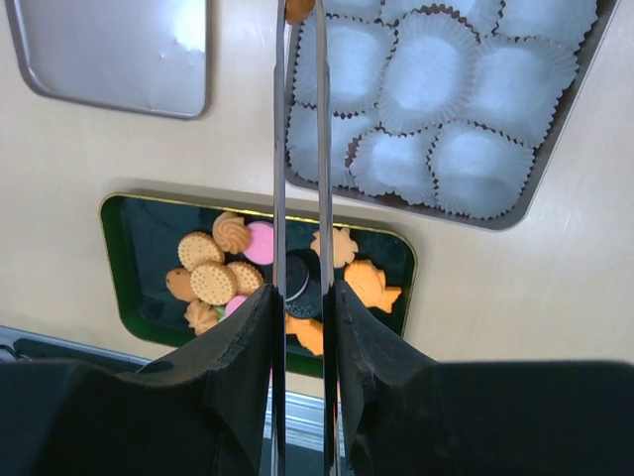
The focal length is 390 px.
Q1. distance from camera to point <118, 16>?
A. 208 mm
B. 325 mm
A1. B.

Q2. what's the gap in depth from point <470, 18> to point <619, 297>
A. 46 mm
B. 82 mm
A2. B.

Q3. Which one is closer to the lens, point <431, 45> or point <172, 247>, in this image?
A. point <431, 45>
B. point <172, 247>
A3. A.

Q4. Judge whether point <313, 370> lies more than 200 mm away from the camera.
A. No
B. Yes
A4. B.

